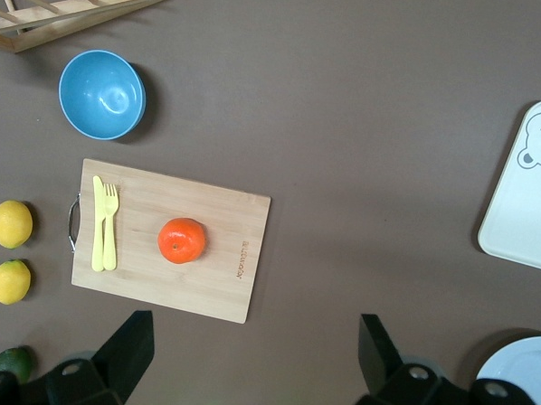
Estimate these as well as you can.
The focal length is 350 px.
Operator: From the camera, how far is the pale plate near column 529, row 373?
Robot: 62 centimetres.
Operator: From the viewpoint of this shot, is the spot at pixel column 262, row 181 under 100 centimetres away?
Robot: Yes.
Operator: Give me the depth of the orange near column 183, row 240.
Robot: 56 centimetres.
